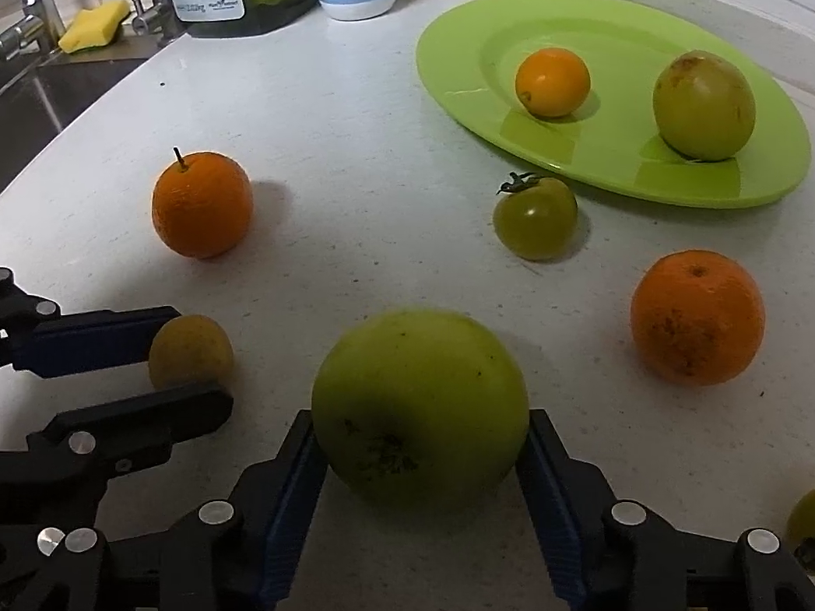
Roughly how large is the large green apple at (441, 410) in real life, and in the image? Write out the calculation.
True span ≈ 4.7 cm
Edge pixels: (310, 406), (528, 414)
Span in the image = √((528 - 310)² + (414 - 406)²) = 218 px
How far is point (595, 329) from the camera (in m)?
0.150
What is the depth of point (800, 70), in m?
0.246
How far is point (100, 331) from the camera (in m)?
0.121
